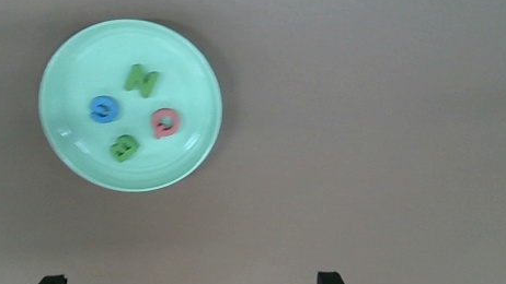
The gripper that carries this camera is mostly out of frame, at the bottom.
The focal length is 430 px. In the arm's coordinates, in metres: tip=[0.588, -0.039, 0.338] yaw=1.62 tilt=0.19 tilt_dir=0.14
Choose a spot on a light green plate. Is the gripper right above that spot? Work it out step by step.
Light green plate: at (92, 64)
Spot straight below the gripper: (202, 91)
Offset right in the image ≈ -0.122 m
Offset up in the image ≈ 0.032 m
Image right, in the arm's axes = (cos(yaw), sin(yaw)) = (cos(1.62), sin(1.62)) = (-0.049, 0.999)
Image up, in the arm's axes = (-sin(yaw), cos(yaw)) = (-0.999, -0.049)
Move = offset right * image right + offset up * image up = -0.122 * (-0.049, 0.999) + 0.032 * (-0.999, -0.049) = (-0.026, -0.123) m
New position = tip + move = (0.588, -0.039) + (-0.026, -0.123) = (0.562, -0.162) m
Length of the move = sqrt((-0.026)^2 + (-0.123)^2) = 0.126 m
Lined up (within 0.02 m)? 0.126 >= 0.02, so no
